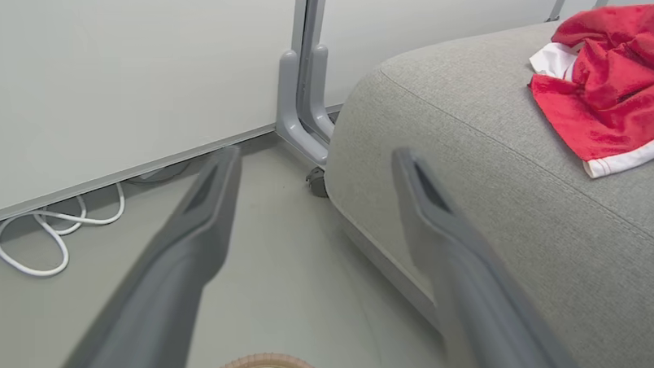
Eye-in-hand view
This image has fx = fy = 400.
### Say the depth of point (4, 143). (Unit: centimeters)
That's 53.7 centimeters.

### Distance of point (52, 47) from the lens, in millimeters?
Close to 502 millimeters.

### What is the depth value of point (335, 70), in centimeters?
About 87.9 centimeters from the camera.

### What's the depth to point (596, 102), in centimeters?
39.3 centimeters, roughly.

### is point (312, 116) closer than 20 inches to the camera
No.

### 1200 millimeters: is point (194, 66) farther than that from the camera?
No.

